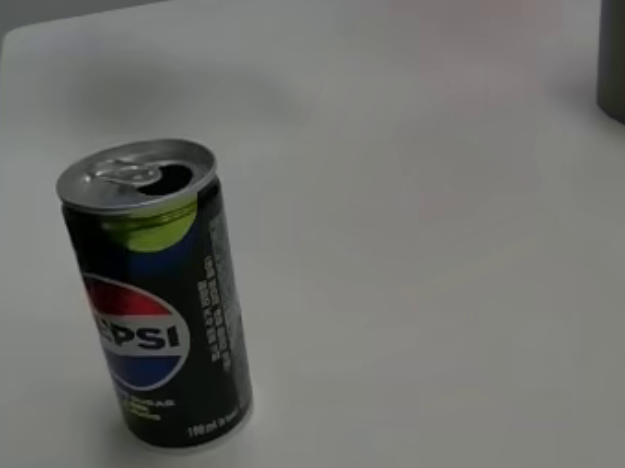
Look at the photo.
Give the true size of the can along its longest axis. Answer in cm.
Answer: 11.0 centimeters
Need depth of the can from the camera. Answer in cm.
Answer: 22.1 centimeters
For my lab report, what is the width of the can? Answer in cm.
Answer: 4.8 centimeters
